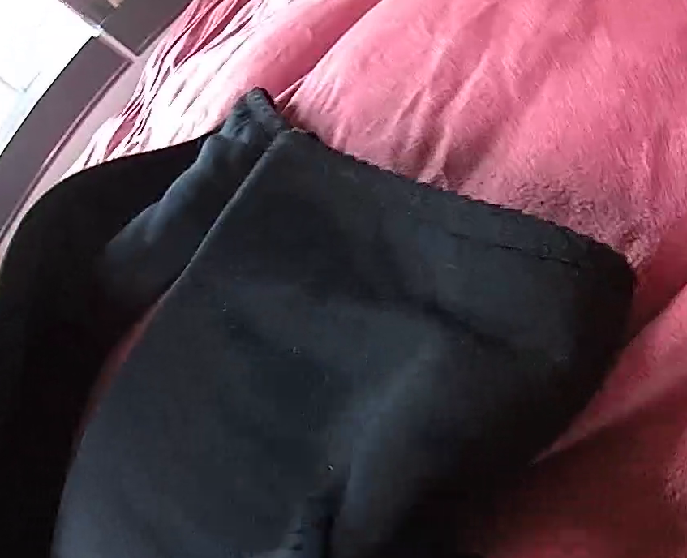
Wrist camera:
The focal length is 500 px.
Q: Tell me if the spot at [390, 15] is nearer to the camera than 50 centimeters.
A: yes
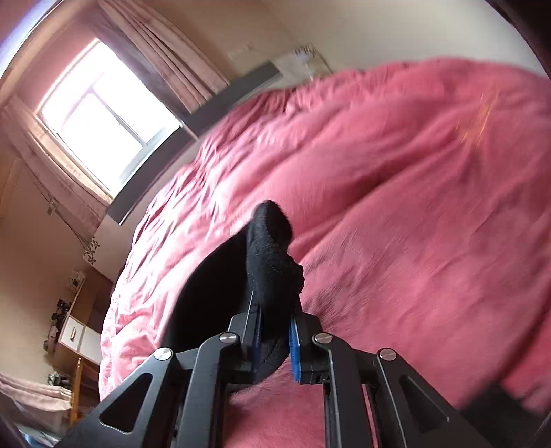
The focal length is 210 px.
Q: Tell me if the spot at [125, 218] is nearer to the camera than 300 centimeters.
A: yes
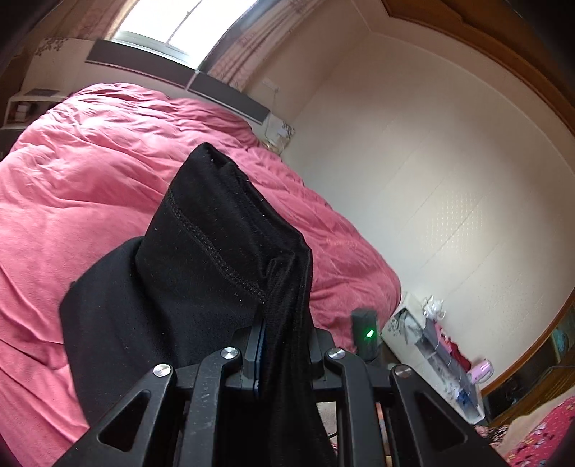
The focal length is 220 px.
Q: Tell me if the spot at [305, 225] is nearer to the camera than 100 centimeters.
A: yes
